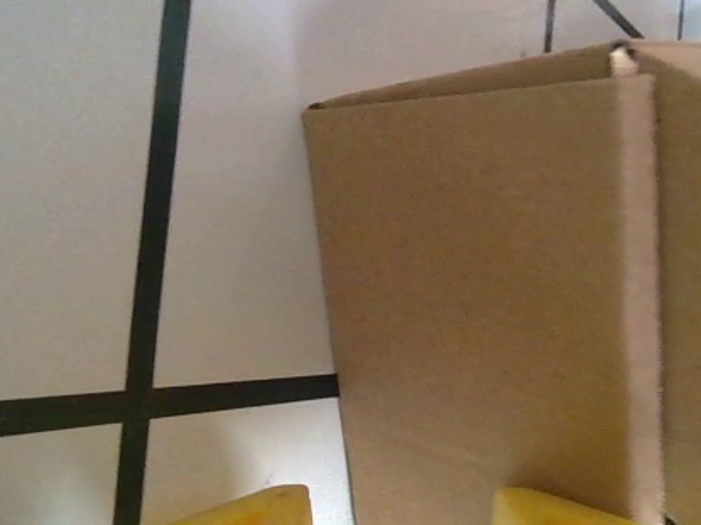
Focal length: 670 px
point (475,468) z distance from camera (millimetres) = 95
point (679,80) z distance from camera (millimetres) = 72
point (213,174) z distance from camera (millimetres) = 92
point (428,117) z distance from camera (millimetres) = 86
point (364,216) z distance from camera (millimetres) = 98
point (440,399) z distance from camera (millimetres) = 97
